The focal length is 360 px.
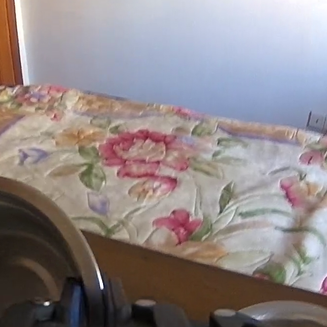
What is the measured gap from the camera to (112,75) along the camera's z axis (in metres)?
2.025

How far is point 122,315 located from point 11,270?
0.282 feet

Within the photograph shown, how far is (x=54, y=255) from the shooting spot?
14.3cm

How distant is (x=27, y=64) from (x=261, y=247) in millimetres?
1957

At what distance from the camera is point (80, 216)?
74.3 centimetres

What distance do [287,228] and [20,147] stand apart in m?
0.715

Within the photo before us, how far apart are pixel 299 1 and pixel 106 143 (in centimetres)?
121.5

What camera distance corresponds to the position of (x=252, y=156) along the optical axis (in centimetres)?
100.3

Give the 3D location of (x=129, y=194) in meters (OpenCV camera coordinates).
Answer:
(-0.076, 0.069, 0.817)

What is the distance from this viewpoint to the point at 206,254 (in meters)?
0.679

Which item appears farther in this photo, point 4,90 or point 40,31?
point 40,31

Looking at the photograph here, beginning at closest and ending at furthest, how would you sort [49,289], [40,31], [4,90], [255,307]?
1. [49,289]
2. [255,307]
3. [4,90]
4. [40,31]

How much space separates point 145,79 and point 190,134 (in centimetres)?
97.6

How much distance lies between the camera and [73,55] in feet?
6.668

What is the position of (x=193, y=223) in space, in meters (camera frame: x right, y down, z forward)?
(0.063, 0.124, 0.754)

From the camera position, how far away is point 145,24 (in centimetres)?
182.7

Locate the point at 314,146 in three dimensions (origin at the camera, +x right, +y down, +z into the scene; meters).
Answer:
(0.468, -0.059, 1.059)

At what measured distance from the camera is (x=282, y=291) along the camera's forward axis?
0.263m

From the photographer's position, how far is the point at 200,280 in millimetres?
270

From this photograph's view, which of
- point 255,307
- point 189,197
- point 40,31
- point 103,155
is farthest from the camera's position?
point 40,31

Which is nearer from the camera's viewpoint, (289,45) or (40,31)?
(289,45)

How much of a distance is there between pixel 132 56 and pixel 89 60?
27.1 centimetres

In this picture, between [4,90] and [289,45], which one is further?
[289,45]
